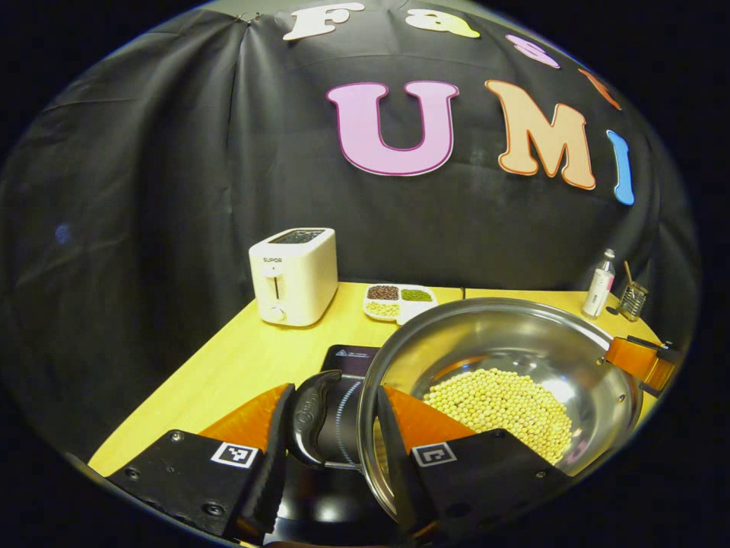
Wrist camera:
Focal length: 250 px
steel pot in view: Yes
pixel of the white toaster: (294, 275)
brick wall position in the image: Not in this picture
est. distance the spot at pixel (258, 296) to the spot at pixel (202, 281): 0.267 m
the spot at pixel (326, 271) distance from viewpoint: 0.488 m
pixel of the black induction cooktop: (345, 359)
